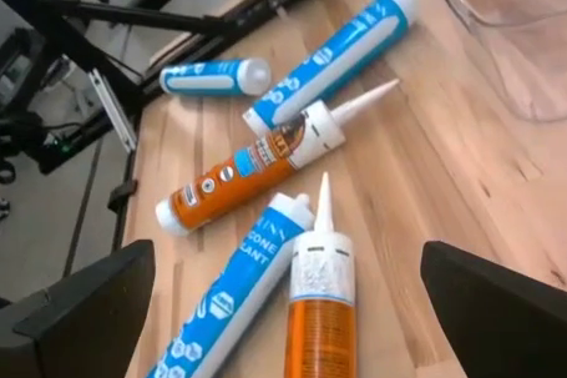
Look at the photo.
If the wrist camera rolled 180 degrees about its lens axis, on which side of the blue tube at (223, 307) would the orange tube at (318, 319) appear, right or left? left
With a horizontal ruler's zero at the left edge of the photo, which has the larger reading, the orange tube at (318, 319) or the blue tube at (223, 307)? the orange tube
